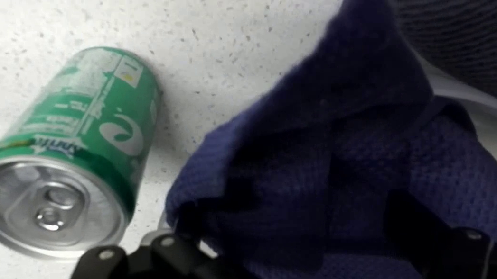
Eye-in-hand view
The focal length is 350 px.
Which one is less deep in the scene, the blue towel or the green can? green can
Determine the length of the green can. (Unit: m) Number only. 0.108
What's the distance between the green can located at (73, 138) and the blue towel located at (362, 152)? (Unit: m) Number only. 0.118
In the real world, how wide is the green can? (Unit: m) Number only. 0.055
